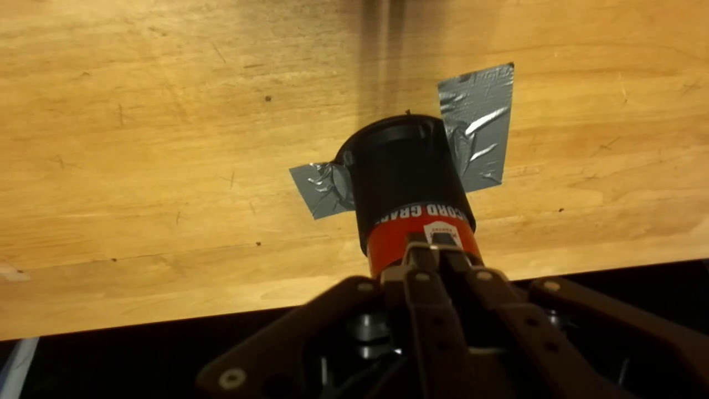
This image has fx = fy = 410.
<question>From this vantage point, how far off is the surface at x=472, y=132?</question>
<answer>29.5 cm</answer>
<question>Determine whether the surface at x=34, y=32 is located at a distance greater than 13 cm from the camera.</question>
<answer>yes</answer>
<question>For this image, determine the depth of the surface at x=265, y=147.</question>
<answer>28.8 cm</answer>
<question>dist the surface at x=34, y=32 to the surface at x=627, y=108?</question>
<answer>37.1 cm</answer>
